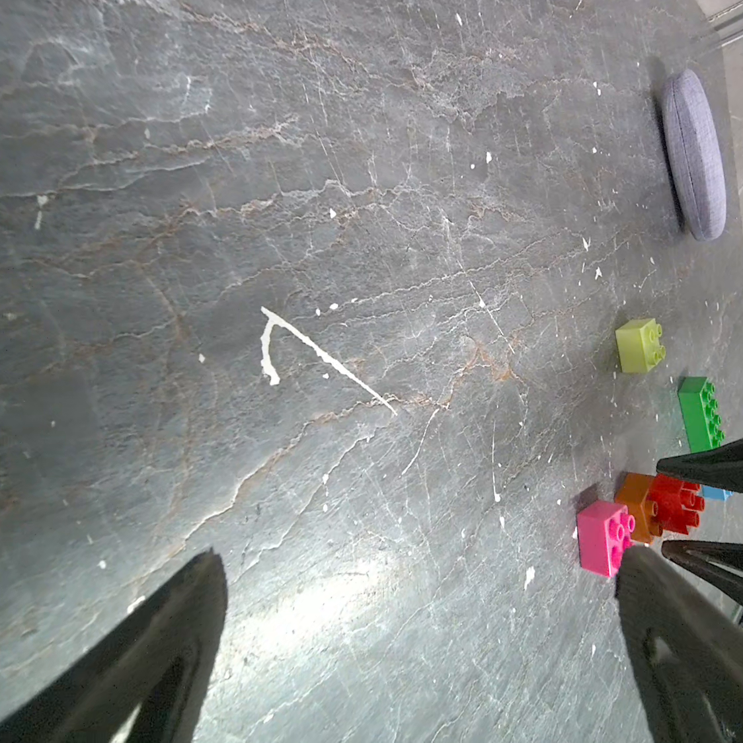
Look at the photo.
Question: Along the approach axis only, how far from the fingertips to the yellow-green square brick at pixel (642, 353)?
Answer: 22.3 cm

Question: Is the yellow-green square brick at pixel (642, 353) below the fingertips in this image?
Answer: no

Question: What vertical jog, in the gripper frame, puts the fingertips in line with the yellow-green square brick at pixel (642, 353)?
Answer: down by 7.5 cm

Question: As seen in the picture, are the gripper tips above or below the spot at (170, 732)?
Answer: above

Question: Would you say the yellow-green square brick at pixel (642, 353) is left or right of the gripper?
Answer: right

